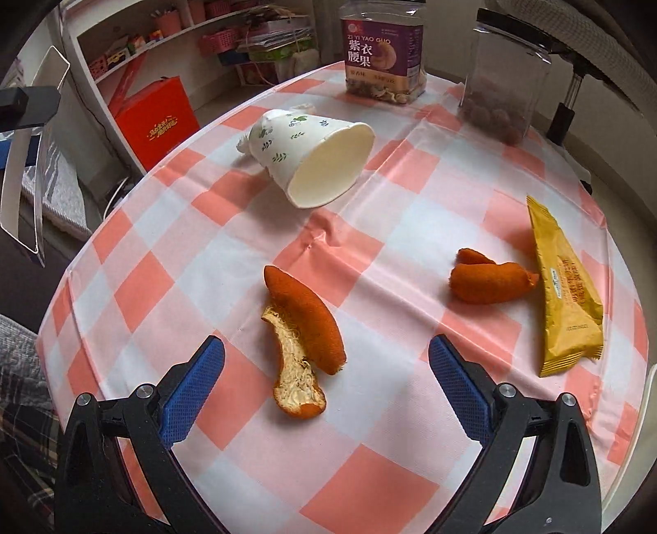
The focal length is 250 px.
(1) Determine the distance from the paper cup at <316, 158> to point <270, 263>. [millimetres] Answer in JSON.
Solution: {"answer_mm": 75}
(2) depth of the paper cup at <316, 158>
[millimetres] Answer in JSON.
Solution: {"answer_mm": 149}
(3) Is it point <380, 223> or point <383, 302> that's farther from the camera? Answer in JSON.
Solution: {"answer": "point <380, 223>"}
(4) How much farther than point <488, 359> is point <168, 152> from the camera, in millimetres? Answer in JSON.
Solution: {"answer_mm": 567}
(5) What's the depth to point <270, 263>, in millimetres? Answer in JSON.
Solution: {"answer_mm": 166}
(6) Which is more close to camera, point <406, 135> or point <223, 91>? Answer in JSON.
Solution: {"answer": "point <406, 135>"}
